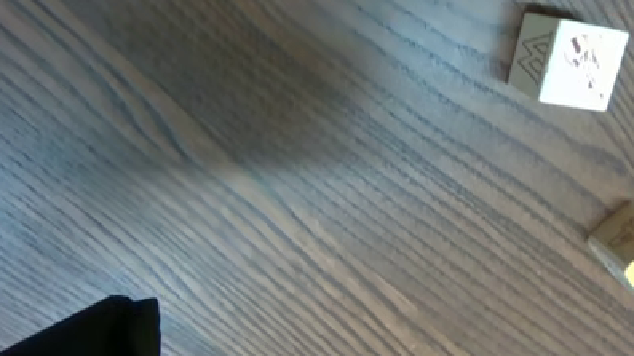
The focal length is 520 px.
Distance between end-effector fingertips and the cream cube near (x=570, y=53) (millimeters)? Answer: 132 millimeters
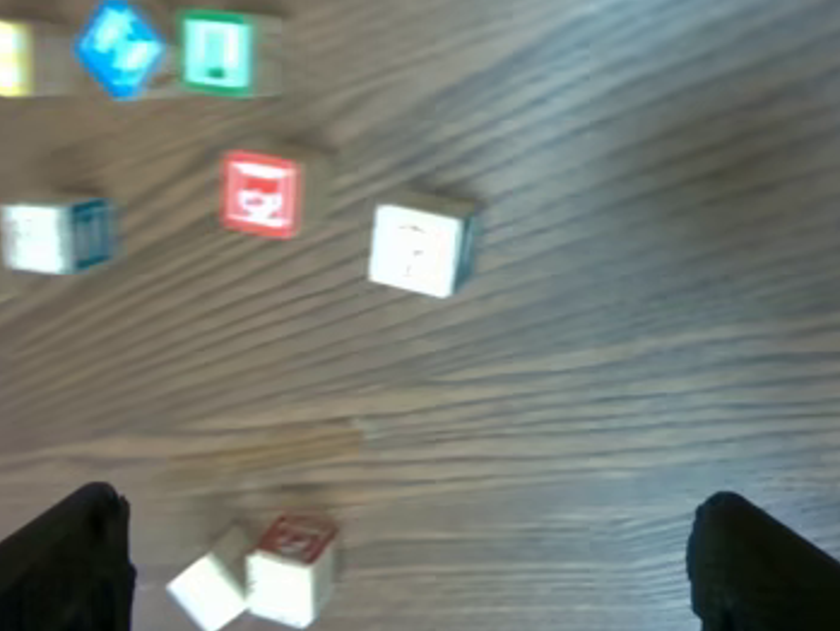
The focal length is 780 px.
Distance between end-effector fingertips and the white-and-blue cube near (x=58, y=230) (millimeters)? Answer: 290 millimeters
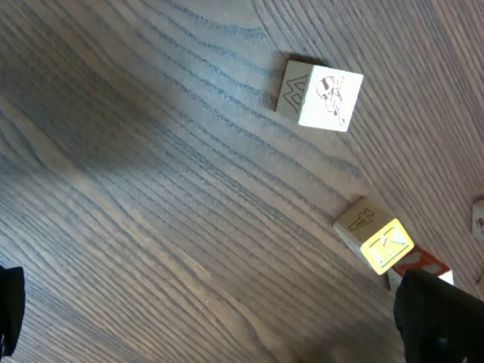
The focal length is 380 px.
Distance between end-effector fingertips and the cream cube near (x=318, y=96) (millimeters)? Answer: 130 millimeters
